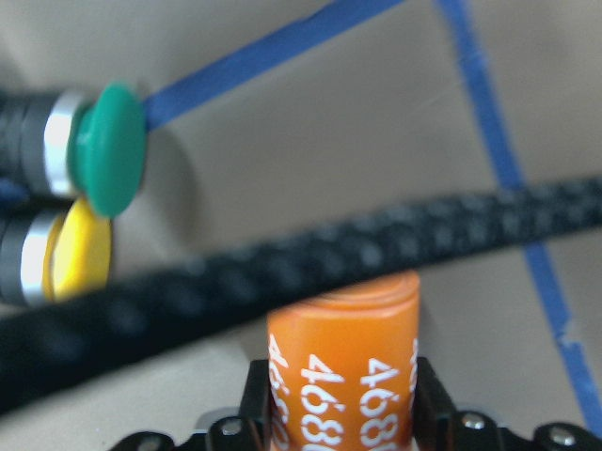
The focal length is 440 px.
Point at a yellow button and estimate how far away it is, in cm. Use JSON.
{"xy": [82, 249], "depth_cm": 12.7}
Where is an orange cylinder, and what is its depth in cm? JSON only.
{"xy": [343, 345], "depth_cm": 11.5}
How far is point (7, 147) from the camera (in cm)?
11.7
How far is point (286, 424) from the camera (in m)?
0.121
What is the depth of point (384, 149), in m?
0.162
